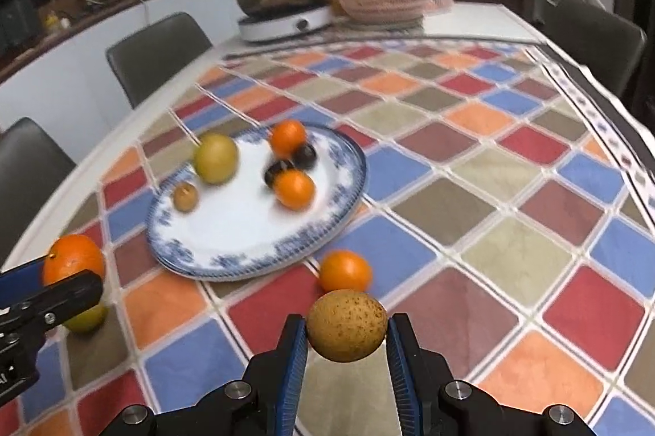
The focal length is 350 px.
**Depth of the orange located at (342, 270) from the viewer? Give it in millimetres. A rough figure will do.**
217 millimetres

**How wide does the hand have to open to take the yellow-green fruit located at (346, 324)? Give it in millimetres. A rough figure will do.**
26 millimetres

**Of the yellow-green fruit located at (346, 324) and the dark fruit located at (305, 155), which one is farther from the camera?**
The dark fruit

